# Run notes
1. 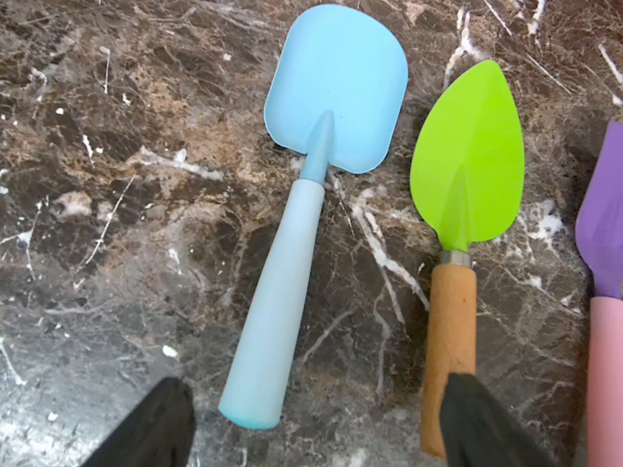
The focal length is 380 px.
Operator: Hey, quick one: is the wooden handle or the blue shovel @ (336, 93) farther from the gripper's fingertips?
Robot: the blue shovel
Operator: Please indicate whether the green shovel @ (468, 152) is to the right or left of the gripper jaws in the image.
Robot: right
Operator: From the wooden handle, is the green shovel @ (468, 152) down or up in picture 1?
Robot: up
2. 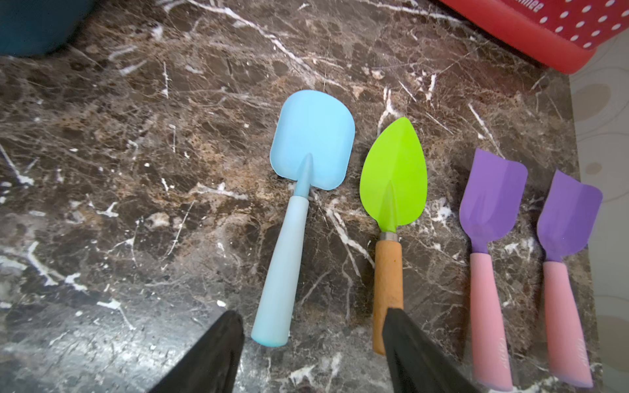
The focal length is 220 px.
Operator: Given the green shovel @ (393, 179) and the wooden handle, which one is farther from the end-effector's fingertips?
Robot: the green shovel
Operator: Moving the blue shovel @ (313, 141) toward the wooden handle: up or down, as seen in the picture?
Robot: down
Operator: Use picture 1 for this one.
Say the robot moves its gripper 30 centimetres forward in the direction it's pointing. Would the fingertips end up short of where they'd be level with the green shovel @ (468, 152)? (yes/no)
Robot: no
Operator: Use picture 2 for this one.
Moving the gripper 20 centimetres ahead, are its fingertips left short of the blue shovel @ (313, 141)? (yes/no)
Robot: no
